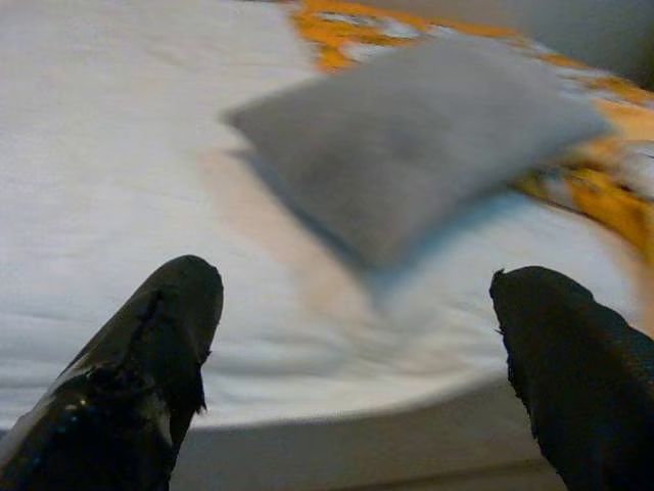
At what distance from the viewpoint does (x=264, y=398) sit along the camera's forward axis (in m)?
0.331

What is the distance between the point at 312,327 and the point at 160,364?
29.0 cm

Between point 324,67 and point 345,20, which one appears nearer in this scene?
point 324,67

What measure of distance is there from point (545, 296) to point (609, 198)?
526 millimetres

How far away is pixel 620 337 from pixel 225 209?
38.7 centimetres

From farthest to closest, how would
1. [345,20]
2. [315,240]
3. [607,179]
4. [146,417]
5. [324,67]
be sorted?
[345,20] > [324,67] > [607,179] > [315,240] > [146,417]

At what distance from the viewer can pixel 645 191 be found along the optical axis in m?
0.482

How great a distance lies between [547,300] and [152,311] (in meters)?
0.074

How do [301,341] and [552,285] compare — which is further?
[301,341]

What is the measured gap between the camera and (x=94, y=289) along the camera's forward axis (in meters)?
0.332

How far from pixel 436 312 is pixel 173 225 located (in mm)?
258

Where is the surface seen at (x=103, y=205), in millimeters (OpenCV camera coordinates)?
(-209, -37, 397)

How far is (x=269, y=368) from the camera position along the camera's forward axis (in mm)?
336

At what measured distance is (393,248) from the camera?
34.1cm

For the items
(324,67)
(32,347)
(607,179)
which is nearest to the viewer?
(32,347)

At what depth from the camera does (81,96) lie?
0.563m

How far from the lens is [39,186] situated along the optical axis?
0.402 meters

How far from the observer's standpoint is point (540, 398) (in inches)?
3.21

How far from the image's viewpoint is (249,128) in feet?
1.475

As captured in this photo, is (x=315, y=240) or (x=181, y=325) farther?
(x=315, y=240)

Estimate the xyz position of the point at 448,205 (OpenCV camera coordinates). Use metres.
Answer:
(0.107, -0.033, 0.359)

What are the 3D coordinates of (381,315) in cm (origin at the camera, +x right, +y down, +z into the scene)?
(5.1, 6.4, 37.1)

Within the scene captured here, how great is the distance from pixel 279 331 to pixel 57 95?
0.465 metres
